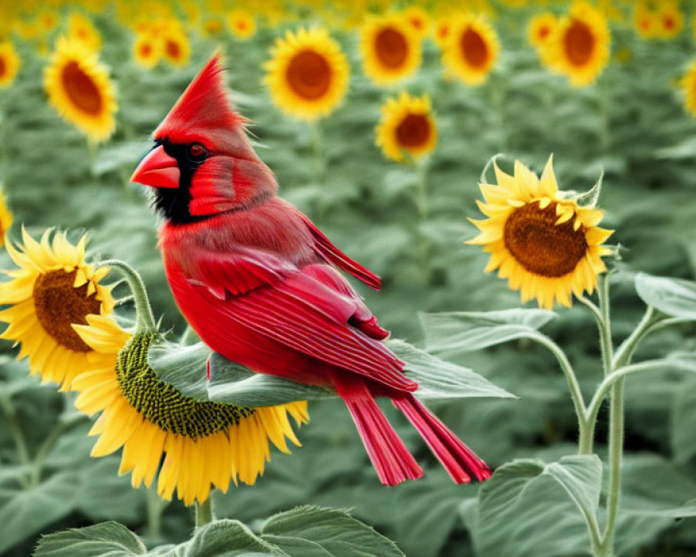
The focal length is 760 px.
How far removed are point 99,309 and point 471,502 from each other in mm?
724

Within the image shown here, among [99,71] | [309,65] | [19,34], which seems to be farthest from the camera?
[19,34]

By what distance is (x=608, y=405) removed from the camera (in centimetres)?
101

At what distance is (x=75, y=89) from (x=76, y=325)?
1.05 m

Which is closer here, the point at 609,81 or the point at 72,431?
the point at 72,431

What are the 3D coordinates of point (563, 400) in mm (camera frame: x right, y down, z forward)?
(449, 253, 1580)

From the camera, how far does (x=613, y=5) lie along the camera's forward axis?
466 cm

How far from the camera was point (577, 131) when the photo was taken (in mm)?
2920

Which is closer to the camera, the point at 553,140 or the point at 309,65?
the point at 309,65

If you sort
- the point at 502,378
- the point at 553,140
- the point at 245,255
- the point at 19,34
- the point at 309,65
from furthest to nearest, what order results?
the point at 19,34, the point at 553,140, the point at 309,65, the point at 502,378, the point at 245,255

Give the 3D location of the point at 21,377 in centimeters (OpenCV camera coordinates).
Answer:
(-60, 18, 138)

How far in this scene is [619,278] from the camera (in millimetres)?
730

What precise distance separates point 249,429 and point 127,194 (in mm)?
1416

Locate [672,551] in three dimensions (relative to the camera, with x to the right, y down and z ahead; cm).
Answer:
(58, 49, 136)

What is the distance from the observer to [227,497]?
1.38 meters

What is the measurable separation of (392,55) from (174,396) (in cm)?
204

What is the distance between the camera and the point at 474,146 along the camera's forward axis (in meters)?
2.47

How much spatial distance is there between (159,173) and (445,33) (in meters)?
2.47

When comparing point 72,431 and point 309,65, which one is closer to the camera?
point 72,431

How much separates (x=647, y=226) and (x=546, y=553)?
1359 mm

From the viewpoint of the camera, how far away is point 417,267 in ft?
6.80

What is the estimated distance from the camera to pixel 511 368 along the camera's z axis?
1621 millimetres

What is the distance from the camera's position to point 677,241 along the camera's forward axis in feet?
6.27
